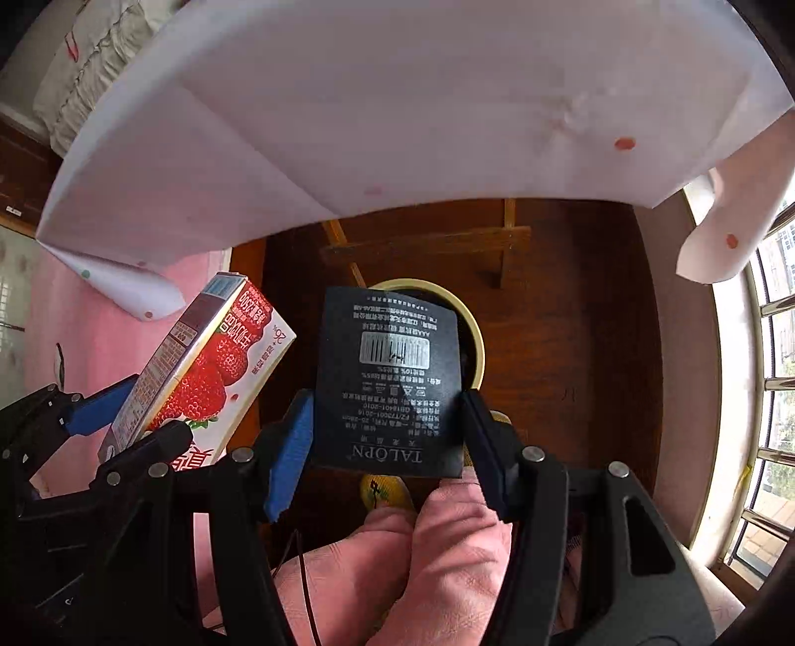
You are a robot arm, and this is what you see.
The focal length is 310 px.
depth of the black card package
Reply in plain English.
I'd say 10.5 centimeters.

Before I pick it up, is the black card package wider than 10 centimeters?
no

